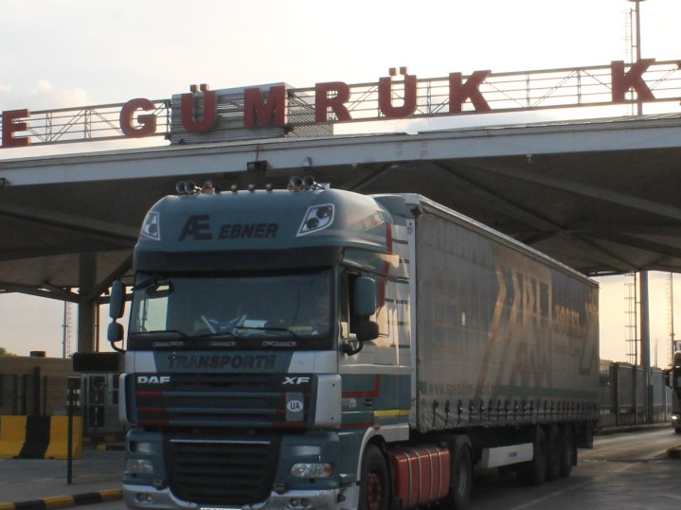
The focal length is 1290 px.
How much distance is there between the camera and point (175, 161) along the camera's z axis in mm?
29809

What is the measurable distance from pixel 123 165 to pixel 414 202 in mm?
17436

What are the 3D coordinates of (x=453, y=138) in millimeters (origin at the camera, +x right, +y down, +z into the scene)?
(2437, -2515, 27883)

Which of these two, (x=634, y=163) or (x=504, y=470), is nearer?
(x=504, y=470)

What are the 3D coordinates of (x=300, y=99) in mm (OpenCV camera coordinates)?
(-967, -3779, 31448)

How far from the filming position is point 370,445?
12.7m

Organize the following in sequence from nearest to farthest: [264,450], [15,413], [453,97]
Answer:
[264,450] < [453,97] < [15,413]

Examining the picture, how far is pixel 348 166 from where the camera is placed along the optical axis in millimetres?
28970

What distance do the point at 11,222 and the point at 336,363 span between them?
29071mm

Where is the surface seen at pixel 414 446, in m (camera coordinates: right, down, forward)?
(0.82, 2.12, 14.22)

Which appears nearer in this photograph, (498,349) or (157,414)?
(157,414)

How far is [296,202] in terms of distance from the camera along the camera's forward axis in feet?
40.6

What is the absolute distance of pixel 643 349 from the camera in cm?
5812

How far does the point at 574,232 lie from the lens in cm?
3870

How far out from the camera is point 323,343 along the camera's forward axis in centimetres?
1181

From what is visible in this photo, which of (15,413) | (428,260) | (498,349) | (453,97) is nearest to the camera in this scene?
(428,260)

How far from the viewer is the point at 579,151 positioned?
27.2 meters

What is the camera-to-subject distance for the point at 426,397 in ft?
46.4

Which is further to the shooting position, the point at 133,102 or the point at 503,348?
the point at 133,102

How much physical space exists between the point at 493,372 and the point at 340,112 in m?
14.5

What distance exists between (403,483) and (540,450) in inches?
299

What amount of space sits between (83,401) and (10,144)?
22.5ft

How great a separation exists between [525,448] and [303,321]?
8.59 metres
